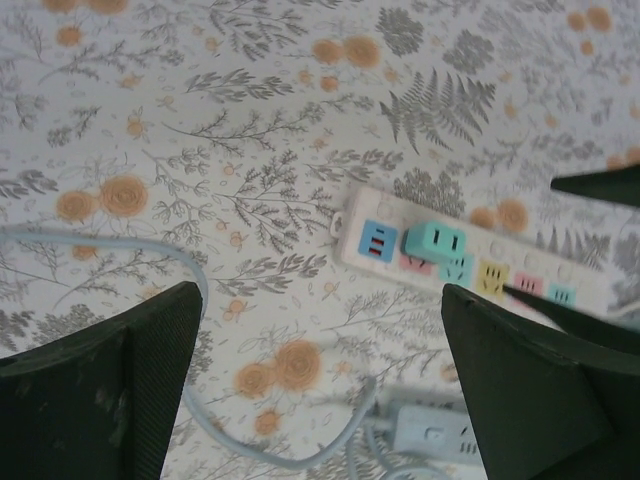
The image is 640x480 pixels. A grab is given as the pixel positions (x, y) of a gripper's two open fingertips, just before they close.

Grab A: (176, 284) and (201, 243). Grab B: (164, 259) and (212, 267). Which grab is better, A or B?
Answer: A

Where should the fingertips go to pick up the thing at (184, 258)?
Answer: [[175, 274], [196, 246]]

